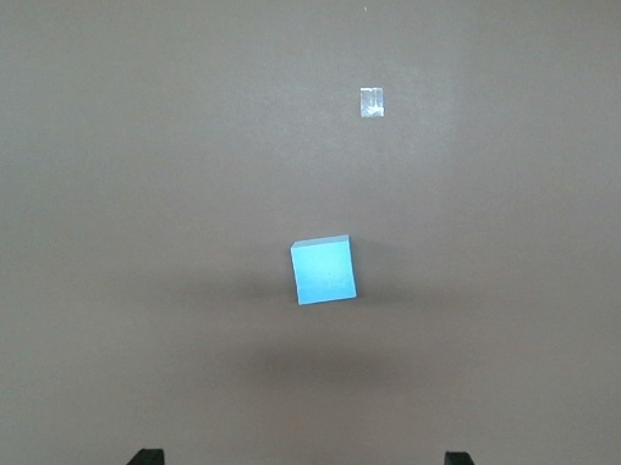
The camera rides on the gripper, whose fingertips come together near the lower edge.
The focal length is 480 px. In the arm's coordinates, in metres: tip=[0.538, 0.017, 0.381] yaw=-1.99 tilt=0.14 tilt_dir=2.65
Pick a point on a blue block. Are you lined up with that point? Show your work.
Blue block: at (324, 270)
Where the gripper would land: (329, 271)
Offset right in the image: about -0.005 m
Offset up in the image: about 0.001 m
Image right, in the arm's axes = (cos(yaw), sin(yaw)) = (cos(-1.99), sin(-1.99)) = (-0.407, -0.913)
Image up, in the arm's axes = (-sin(yaw), cos(yaw)) = (0.913, -0.407)
Move = offset right * image right + offset up * image up = -0.005 * (-0.407, -0.913) + 0.001 * (0.913, -0.407) = (0.003, 0.004) m
Goal = tip + move = (0.538, 0.017) + (0.003, 0.004) = (0.541, 0.021) m
Length of the move = sqrt(0.003^2 + 0.004^2) = 0.005 m
Lined up (within 0.02 m)? 0.005 < 0.02, so yes
